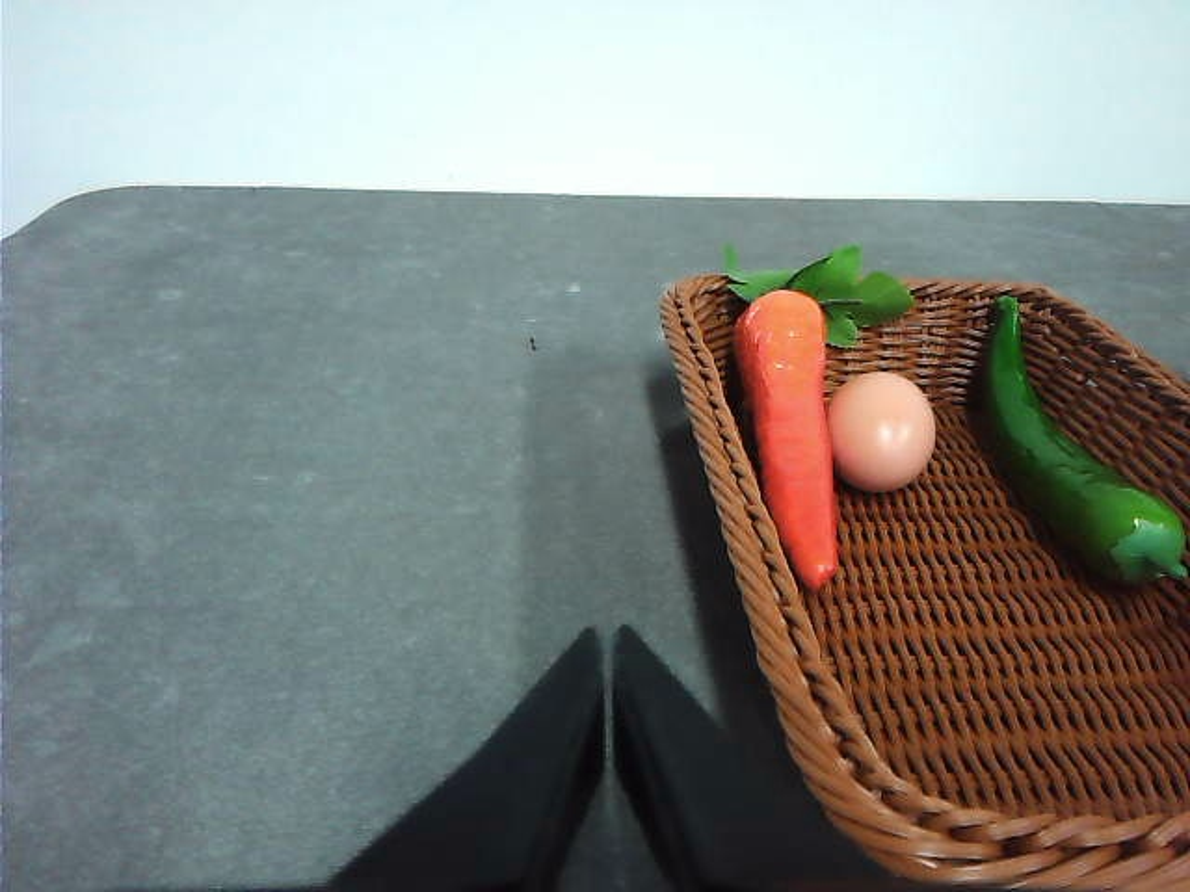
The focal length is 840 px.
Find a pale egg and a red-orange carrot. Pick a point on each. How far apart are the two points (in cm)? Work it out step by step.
Pale egg: at (878, 428), depth: about 32.7 cm
Red-orange carrot: at (791, 428), depth: about 32.2 cm
Gap in the image plane: about 3.5 cm
Depth gap = 32.7 - 32.2 = 0.5 cm
Straight-line distance = sqrt(gap in the image plane^2 + depth gap^2) = sqrt(3.5^2 + 0.5^2) = 3.5 cm
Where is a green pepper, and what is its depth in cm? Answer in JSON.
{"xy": [1070, 474], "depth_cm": 31.6}
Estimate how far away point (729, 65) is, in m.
0.668
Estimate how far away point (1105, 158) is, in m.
0.742
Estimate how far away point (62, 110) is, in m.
0.639
